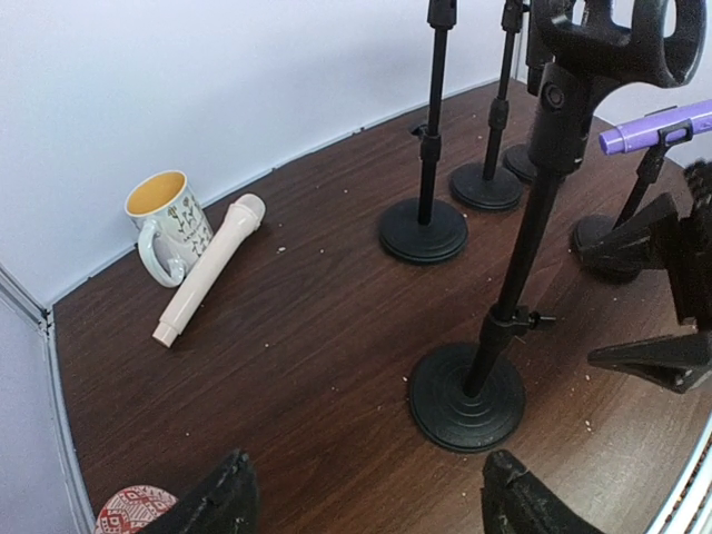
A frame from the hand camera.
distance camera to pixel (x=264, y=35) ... 47.1 centimetres
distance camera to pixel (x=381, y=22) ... 56.9 centimetres
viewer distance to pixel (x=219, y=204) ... 56.3 centimetres
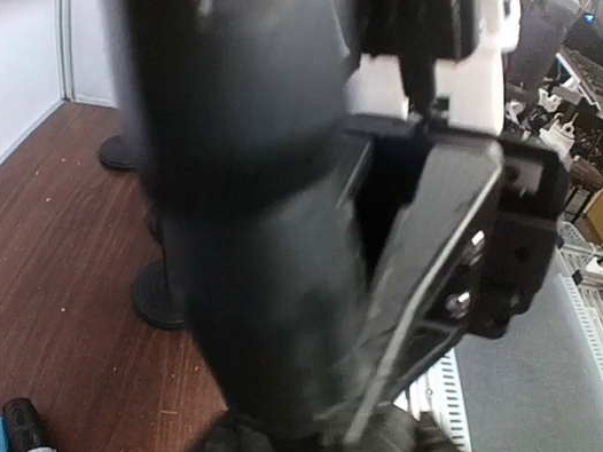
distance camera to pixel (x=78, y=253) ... 49.7 centimetres
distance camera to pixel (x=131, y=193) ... 60.8 centimetres
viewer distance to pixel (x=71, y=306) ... 43.7 centimetres
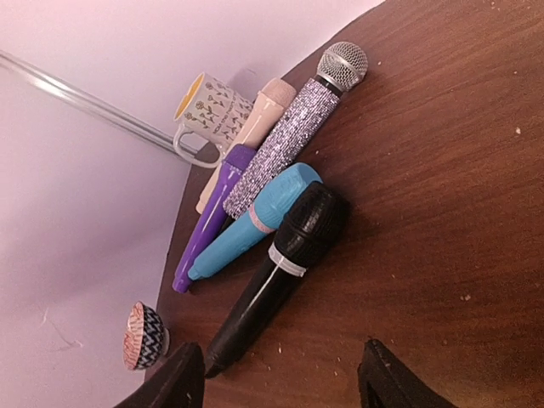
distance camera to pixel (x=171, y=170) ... 68.8 centimetres
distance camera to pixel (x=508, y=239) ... 12.7 centimetres
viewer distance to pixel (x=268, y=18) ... 40.0 centimetres
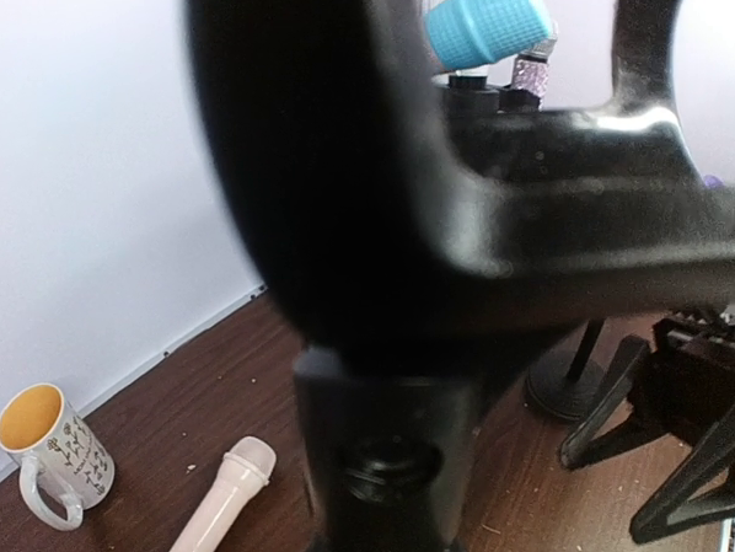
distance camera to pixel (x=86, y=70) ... 34.8 centimetres
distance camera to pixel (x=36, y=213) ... 35.7 centimetres
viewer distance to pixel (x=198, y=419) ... 44.1 centimetres
